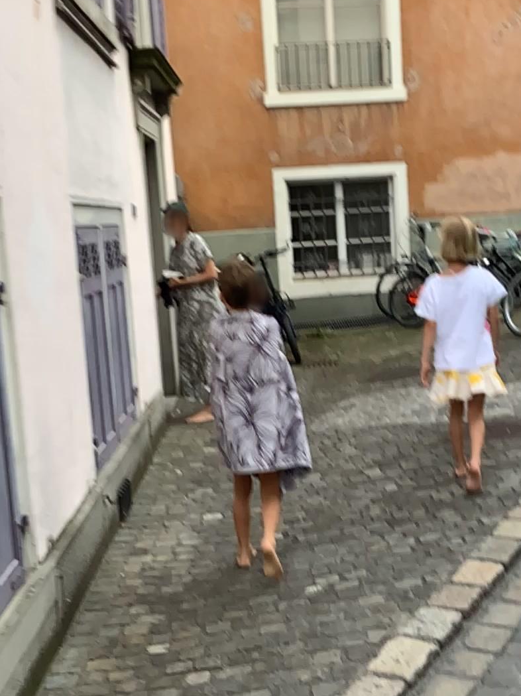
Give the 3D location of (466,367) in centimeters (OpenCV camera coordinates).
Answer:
(97, 9, 492)

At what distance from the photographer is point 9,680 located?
3073 millimetres

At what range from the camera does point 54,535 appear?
3.93m

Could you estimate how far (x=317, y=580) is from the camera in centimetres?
399

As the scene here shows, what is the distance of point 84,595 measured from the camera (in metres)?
4.18

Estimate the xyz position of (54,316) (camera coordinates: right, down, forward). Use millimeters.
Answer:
(-802, -120, 4201)

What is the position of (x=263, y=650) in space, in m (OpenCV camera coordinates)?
(0.01, 0.97, 3.42)

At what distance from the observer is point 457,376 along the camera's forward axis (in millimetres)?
4916

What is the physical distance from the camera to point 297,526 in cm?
475

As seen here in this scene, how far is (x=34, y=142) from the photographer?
4006 mm

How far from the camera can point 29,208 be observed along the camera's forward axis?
386cm

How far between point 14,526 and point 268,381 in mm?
1107

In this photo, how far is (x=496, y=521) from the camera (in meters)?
4.37
